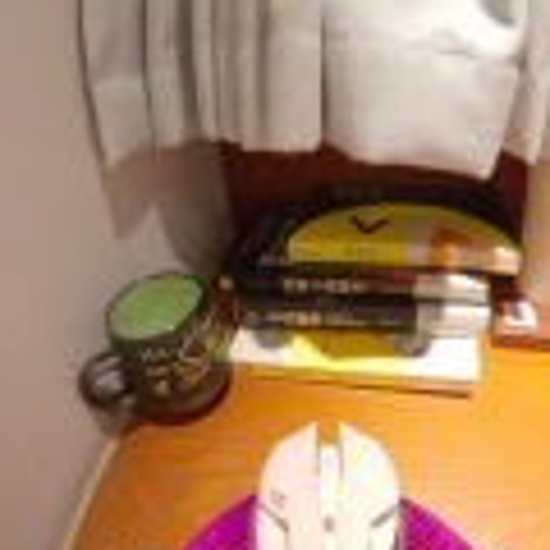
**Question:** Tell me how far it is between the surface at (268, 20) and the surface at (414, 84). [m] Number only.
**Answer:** 0.090

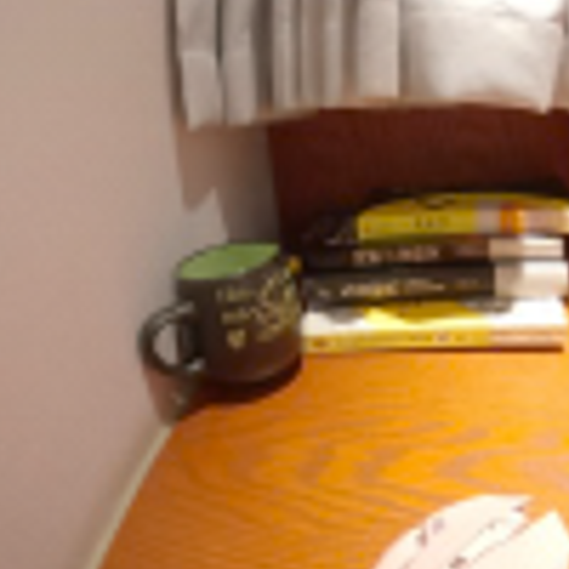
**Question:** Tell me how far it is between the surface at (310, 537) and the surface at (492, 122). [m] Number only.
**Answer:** 0.459

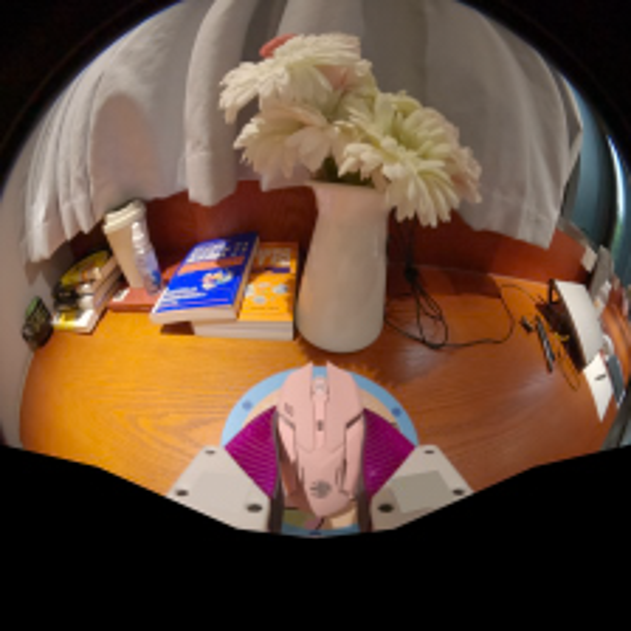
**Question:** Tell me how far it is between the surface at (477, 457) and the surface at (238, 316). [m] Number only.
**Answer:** 0.370

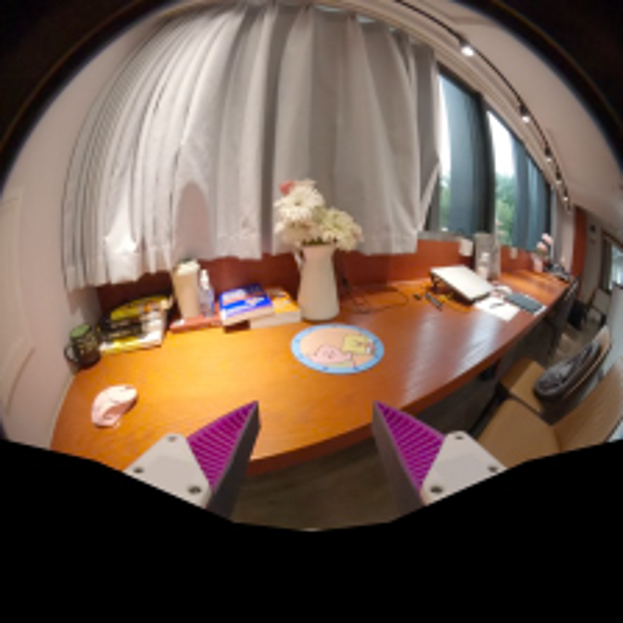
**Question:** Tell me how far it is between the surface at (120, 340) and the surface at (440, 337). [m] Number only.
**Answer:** 0.898

